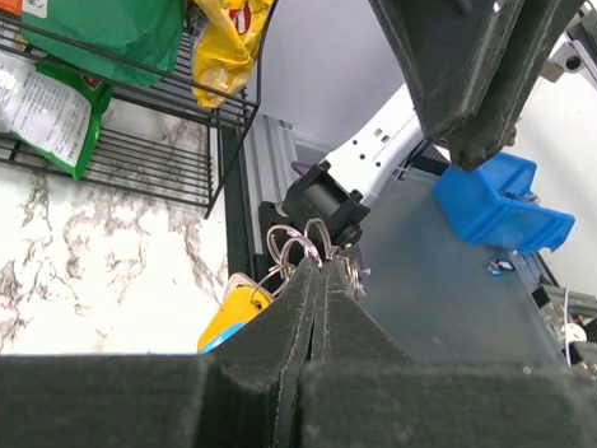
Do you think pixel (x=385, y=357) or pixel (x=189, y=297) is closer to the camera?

Pixel (x=385, y=357)

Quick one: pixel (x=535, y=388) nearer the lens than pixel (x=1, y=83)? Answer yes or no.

Yes

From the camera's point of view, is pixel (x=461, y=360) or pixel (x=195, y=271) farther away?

Pixel (x=461, y=360)

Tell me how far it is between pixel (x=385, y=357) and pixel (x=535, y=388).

About 47 mm

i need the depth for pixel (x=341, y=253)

About 539 mm

